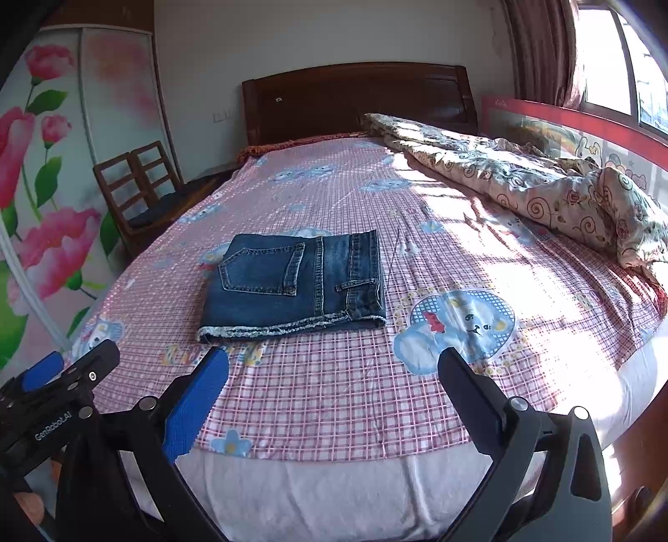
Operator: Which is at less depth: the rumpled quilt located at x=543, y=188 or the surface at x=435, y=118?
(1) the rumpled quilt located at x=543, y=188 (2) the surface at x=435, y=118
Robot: (1)
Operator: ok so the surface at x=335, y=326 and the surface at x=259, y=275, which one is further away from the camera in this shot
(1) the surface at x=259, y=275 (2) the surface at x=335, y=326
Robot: (1)
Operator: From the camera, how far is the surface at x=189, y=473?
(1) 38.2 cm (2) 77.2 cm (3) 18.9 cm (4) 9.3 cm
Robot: (3)
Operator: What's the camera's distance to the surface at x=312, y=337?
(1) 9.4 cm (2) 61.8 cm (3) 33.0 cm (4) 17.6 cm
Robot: (3)
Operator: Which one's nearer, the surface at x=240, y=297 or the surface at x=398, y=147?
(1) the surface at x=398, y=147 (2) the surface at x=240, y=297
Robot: (2)
